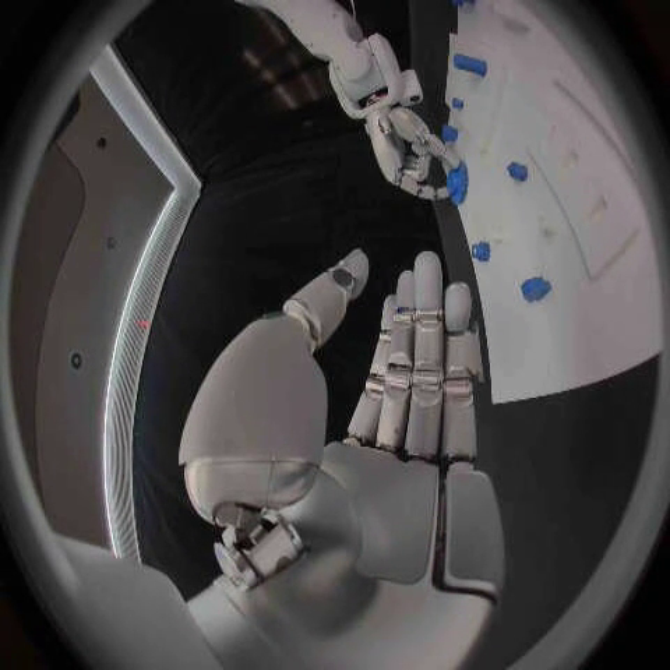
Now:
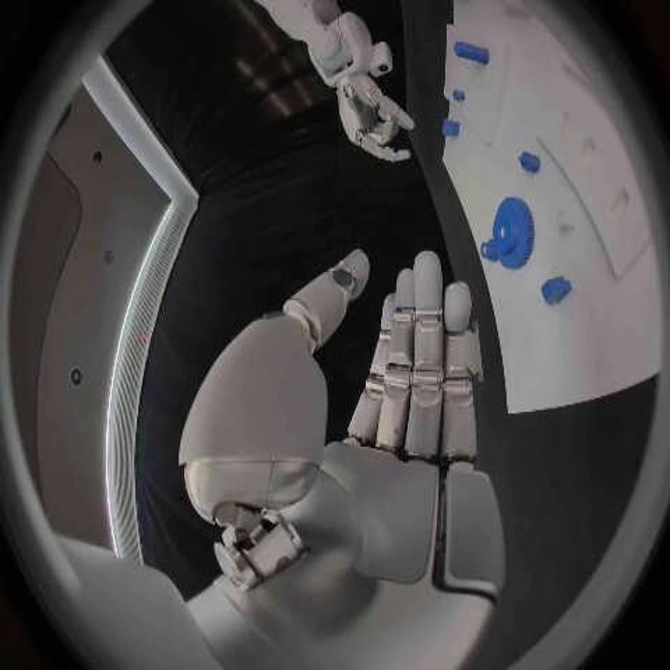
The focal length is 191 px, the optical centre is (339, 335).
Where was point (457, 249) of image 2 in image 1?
[451, 249]
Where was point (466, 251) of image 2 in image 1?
[460, 252]
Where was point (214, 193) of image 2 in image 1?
[217, 182]
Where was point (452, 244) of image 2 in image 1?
[448, 245]
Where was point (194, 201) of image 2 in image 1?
[197, 190]
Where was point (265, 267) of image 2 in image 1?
[266, 258]
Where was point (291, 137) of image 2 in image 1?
[295, 131]
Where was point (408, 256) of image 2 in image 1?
[407, 256]
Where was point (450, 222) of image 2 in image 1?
[446, 223]
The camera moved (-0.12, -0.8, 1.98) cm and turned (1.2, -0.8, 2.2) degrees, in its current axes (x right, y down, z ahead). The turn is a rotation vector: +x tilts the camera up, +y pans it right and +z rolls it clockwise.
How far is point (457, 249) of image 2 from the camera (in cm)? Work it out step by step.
Same point in image 1: (451, 249)
Lens distortion: too large to triangulate
Estimated depth ~ 34.4 cm
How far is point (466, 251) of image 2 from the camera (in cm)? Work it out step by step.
Same point in image 1: (460, 252)
Lens distortion: too large to triangulate
Estimated depth ~ 29.8 cm
